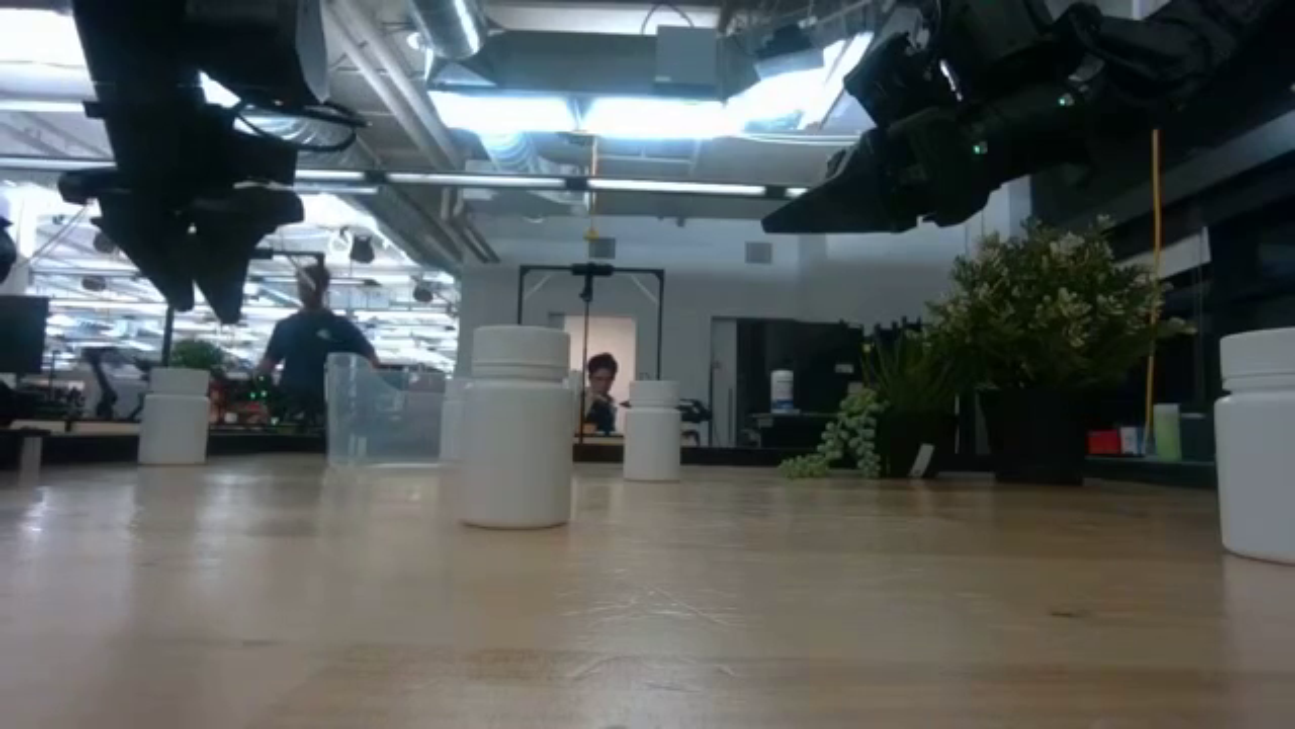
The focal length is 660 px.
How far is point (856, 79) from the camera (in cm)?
43.9
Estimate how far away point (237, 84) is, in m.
0.42
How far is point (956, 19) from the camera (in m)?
0.44
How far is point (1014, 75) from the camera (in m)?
0.44
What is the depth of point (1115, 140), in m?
0.42
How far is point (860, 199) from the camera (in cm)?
43.0
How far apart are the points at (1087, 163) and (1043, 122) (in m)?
0.04
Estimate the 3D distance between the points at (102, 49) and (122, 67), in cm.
1.3
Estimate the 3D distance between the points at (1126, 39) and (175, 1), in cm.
56.4
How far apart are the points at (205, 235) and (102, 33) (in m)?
0.13
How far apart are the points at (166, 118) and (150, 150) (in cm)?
2.3
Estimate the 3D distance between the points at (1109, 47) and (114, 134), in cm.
61.1
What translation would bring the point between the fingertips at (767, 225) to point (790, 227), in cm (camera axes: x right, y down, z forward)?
1.3, 0.3, -0.8
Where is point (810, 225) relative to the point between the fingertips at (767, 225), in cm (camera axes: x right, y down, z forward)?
2.6, 0.3, -1.2
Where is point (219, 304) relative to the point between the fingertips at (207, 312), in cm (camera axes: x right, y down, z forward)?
2.6, -0.4, -2.6
